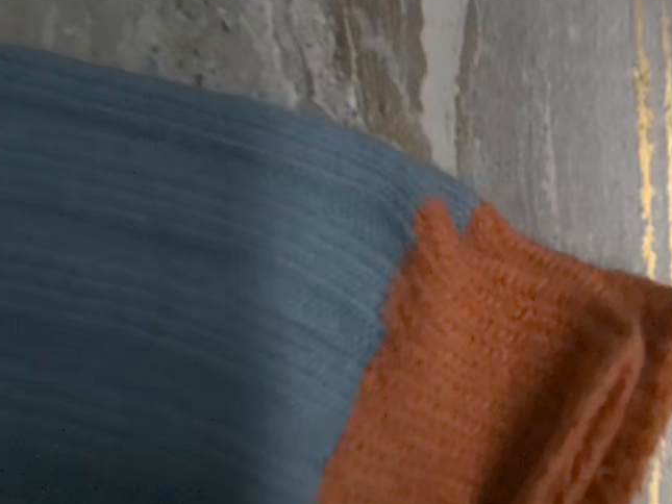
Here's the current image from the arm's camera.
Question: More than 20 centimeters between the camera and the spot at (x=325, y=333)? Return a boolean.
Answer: False

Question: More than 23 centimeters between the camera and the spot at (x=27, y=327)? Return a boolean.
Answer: False

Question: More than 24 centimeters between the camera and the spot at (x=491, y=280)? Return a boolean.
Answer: False

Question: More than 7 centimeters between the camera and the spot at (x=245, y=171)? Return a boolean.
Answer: True

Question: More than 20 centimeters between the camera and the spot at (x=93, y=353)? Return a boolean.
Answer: False

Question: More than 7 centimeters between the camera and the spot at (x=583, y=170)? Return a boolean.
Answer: True

